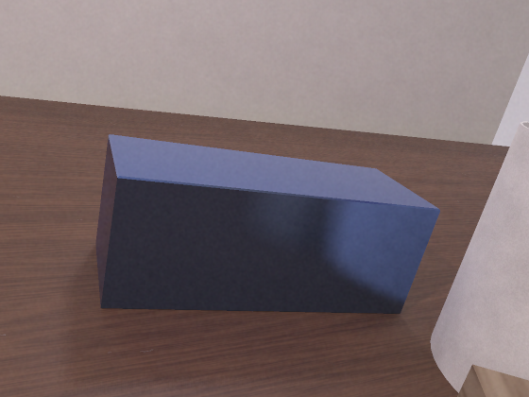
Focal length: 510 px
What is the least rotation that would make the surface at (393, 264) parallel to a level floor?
90 deg.
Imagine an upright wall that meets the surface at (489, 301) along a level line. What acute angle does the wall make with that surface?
0 deg.
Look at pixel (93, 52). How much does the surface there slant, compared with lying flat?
90 deg.
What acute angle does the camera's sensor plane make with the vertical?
19 deg.
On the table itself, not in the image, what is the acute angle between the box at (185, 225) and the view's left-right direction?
20 deg.
